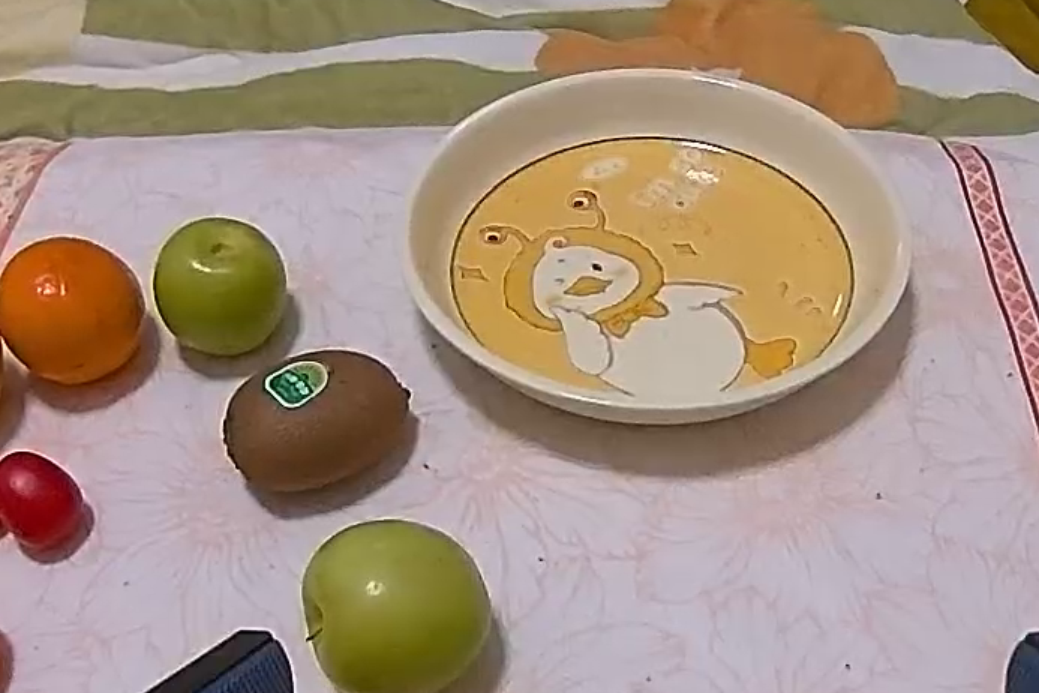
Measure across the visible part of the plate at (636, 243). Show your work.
True span: about 19.6 cm
Edge pixels: (408, 246), (907, 246)
Apparent span = 907 - 408 = 499 px
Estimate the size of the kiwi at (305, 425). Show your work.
True span: about 6.3 cm
Edge pixels: (233, 460), (398, 382)
Apparent span = sqrt((398 - 233)^2 + (460 - 382)^2) = 183 px
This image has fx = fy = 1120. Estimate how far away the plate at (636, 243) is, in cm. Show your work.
Depth = focal length * true span / apparent span = 1120 * 19.6 / 499 = 44.0 cm
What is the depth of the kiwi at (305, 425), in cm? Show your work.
Depth = focal length * true span / apparent span = 1120 * 6.3 / 183 = 38.6 cm
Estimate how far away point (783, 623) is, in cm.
35.5
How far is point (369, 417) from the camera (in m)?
0.372
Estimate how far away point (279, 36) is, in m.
0.893
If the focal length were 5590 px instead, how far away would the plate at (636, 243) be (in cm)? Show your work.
Depth = focal length * true span / apparent span = 5590 * 19.6 / 499 = 219.6 cm
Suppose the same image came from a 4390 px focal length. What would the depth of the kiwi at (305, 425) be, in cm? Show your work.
Depth = focal length * true span / apparent span = 4390 * 6.3 / 183 = 151.1 cm
